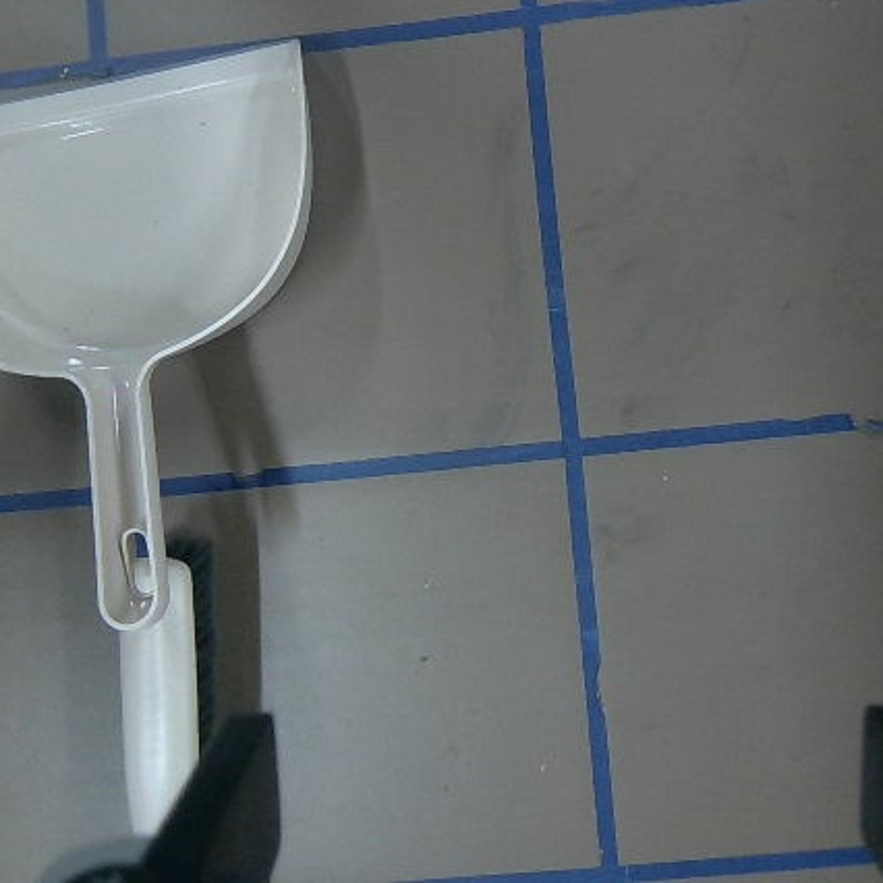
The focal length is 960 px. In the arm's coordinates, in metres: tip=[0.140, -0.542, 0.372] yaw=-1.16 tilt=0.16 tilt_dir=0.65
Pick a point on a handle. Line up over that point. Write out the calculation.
Handle: pixel (129, 571)
Where the gripper would land: (551, 526)
Gap right in the image ≈ -0.202 m
Gap up in the image ≈ -0.010 m
Image right, in the arm's axes = (cos(yaw), sin(yaw)) = (cos(-1.16), sin(-1.16)) = (0.399, -0.917)
Image up, in the arm's axes = (-sin(yaw), cos(yaw)) = (0.917, 0.399)
Move = gap right × image right + gap up × image up = -0.202 × (0.399, -0.917) + (-0.010) × (0.917, 0.399) = (-0.090, 0.181) m
New position = tip + move = (0.140, -0.542) + (-0.090, 0.181) = (0.050, -0.361) m
Distance to move = √((-0.090)² + 0.181²) = 0.202 m
Lined up before moving (within 0.02 m)? 0.202 ≥ 0.02, so no
